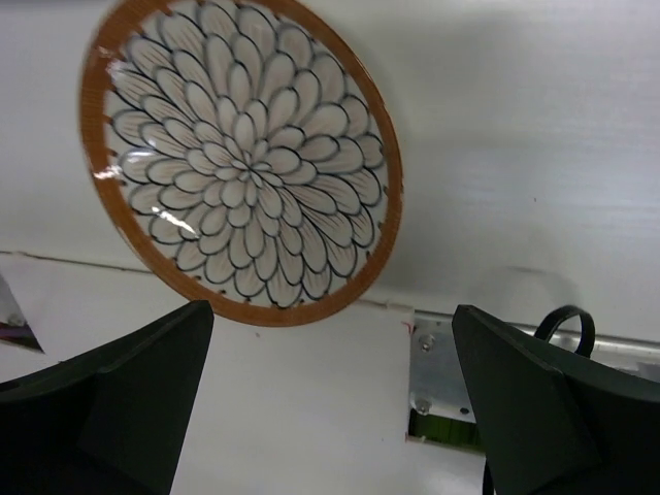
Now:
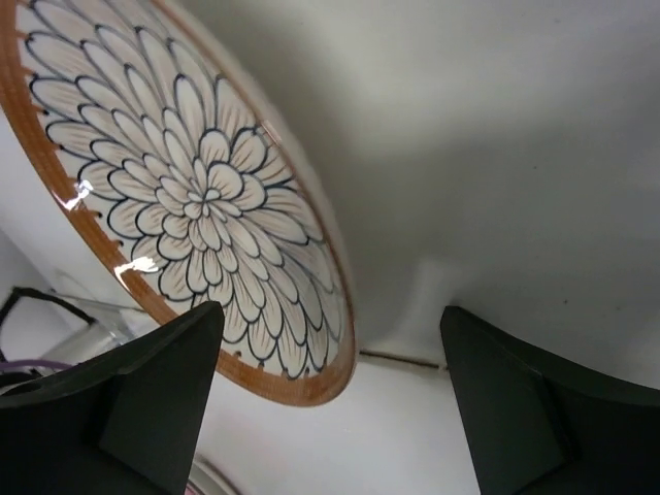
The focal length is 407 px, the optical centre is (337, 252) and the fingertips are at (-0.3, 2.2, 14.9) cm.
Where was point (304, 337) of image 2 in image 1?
[299, 279]
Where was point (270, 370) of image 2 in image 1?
[258, 304]
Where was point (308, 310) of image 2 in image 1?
[310, 260]
